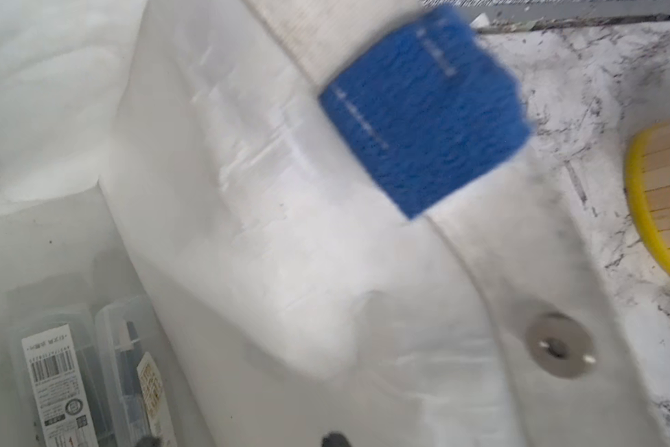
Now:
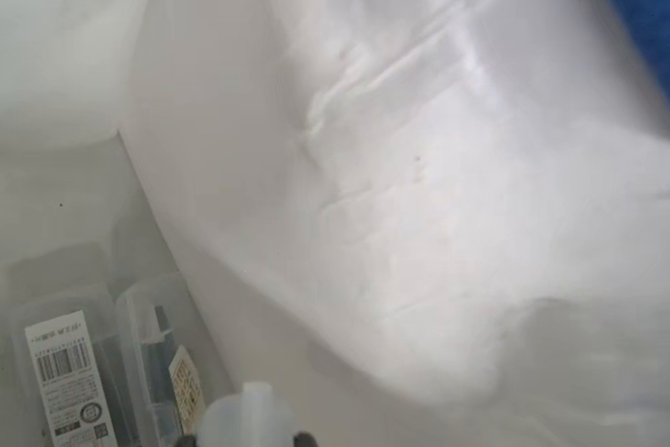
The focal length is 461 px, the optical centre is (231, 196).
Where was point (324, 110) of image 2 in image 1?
[228, 176]
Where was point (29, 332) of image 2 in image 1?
[25, 342]
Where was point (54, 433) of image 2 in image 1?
[44, 424]
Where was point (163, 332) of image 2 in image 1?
[133, 341]
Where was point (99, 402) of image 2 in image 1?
[81, 398]
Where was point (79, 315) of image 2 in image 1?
[65, 328]
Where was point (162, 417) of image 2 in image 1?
[131, 406]
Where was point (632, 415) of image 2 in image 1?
[410, 356]
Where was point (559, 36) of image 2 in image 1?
[326, 145]
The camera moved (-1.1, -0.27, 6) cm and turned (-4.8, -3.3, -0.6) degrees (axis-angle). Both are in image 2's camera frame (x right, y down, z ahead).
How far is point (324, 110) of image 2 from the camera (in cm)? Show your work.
In image 1: (228, 176)
Lens distortion: small
Without the rotation = (228, 176) rotated by (4.8, 3.3, 0.6) degrees = (255, 137)
Shift in x = 255 - 324 = -69 px
Pixels from centre = 255 - 231 = 24 px
Depth = (focal length * move right - pixels from centre * move ahead) / shift = (461 * (-1.1) - 24 * 6) / (-69) = (-507.1 - 144) / (-69) = -651.1 / (-69) = 9.4 cm
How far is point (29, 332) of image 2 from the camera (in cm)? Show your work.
In image 1: (25, 342)
Lens distortion: small, but non-square pixels can throw off triangulation
Depth by eye ≈ 19.8 cm
